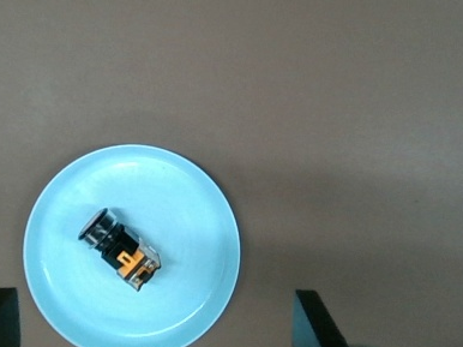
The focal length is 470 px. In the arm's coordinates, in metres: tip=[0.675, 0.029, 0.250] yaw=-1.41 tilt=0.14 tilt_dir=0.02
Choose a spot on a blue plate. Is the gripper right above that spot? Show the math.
Blue plate: pixel (158, 193)
Where the gripper would land: (169, 224)
Gap right in the picture ≈ -0.009 m
Gap up in the picture ≈ 0.027 m
Picture right, in the arm's axes = (cos(yaw), sin(yaw)) = (cos(-1.41), sin(-1.41)) = (0.160, -0.987)
Picture up, in the arm's axes = (-sin(yaw), cos(yaw)) = (0.987, 0.160)
Move = gap right × picture right + gap up × picture up = -0.009 × (0.160, -0.987) + 0.027 × (0.987, 0.160) = (0.025, 0.013) m
New position = tip + move = (0.675, 0.029) + (0.025, 0.013) = (0.700, 0.042) m
Distance to move = √(0.025² + 0.013²) = 0.028 m
Lined up (within 0.02 m)? 0.028 ≥ 0.02, so no
